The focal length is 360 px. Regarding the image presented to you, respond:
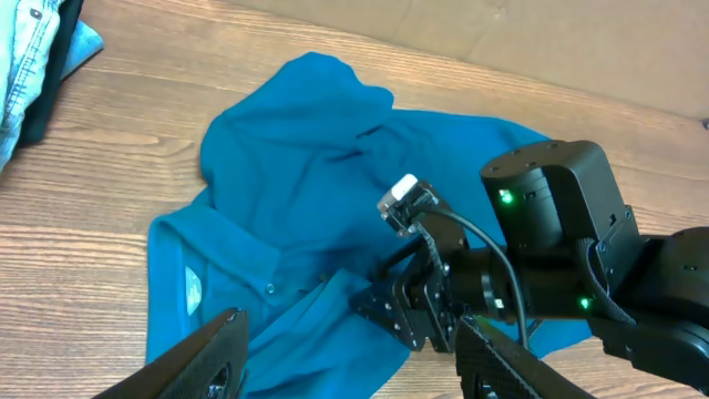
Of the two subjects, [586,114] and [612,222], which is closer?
[612,222]

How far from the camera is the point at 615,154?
69.2 cm

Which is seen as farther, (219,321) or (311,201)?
(311,201)

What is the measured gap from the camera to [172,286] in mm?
359

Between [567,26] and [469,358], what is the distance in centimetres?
70.0

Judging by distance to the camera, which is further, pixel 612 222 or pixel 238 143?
pixel 238 143

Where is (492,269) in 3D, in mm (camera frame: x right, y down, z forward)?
(101, 51, 265)

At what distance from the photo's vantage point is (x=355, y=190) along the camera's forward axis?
483 mm

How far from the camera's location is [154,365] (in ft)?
0.206

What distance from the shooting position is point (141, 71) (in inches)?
18.01

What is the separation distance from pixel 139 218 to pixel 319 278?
208 millimetres

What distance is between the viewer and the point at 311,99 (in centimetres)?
48.9

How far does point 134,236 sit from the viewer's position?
0.379 metres

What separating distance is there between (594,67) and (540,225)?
642 millimetres

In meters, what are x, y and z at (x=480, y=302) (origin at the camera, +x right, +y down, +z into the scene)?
(0.093, 0.076, 0.269)

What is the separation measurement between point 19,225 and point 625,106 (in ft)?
3.388

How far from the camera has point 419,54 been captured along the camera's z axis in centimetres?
63.2

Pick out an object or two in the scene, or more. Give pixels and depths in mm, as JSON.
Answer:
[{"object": "collar", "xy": [178, 249], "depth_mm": 371}]
